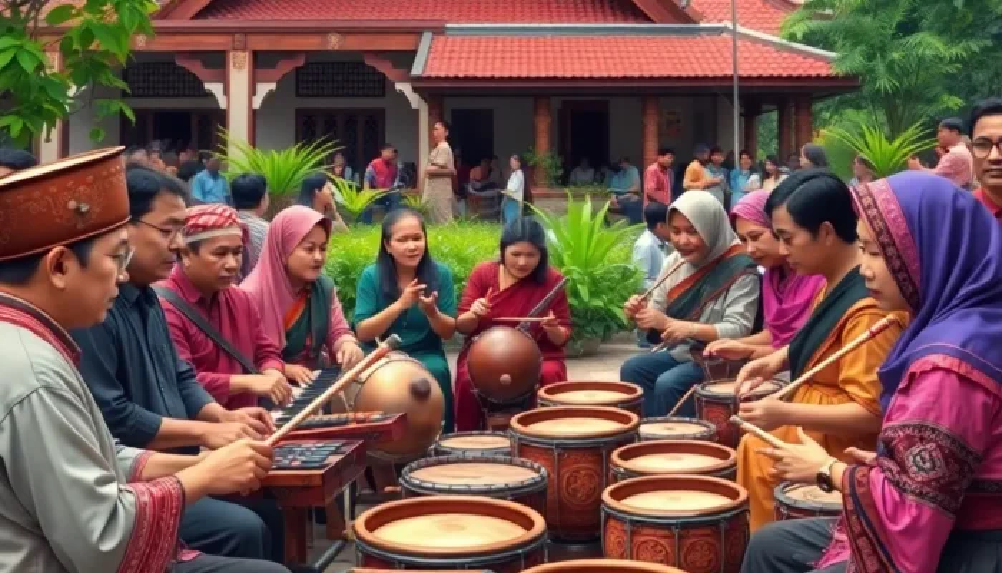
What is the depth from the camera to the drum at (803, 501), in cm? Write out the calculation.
Edge pixels: (774, 502), (841, 497)
True span parallel to the image plane ≈ 20.8 cm
Span in pixels = √((841 − 774)² + (502 − 497)²) = 67 px
Focal length ≈ 1190 px
Distance from the camera = focal length × true span / span in pixels = 1190 × 20.8 / 67 = 369.4 cm
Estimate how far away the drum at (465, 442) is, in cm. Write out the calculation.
Edge pixels: (432, 446), (511, 445)
True span parallel to the image plane ≈ 33.3 cm
Span in pixels = √((511 − 432)² + (446 − 445)²) = 79 px
Distance from the camera = focal length × true span / span in pixels = 1190 × 33.3 / 79 = 501.6 cm
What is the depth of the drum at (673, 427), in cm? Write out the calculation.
Edge pixels: (638, 428), (716, 430)
True span parallel to the image plane ≈ 33.0 cm
Span in pixels = √((716 − 638)² + (430 − 428)²) = 78 px
Distance from the camera = focal length × true span / span in pixels = 1190 × 33.0 / 78 = 503.5 cm
